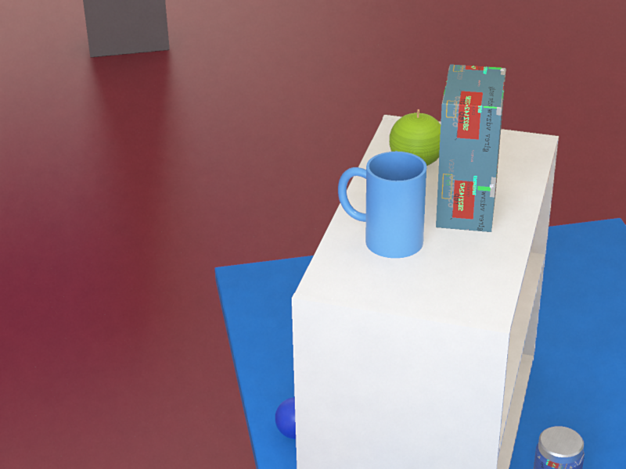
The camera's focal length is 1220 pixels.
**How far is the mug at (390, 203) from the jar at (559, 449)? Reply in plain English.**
Around 0.41 m.

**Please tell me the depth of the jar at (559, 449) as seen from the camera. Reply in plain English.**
1.51 m or so.

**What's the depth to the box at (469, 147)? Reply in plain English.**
Roughly 1.36 m.

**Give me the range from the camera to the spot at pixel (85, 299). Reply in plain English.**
The spot at pixel (85, 299) sits about 3.38 m away.

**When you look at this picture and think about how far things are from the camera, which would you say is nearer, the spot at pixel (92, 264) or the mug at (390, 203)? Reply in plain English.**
Should be the mug at (390, 203).

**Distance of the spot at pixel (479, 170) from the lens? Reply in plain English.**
1.37 m.

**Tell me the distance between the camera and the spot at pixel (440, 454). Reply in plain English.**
Its depth is about 1.38 m.

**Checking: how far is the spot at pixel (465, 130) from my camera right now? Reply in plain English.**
Roughly 1.34 m.

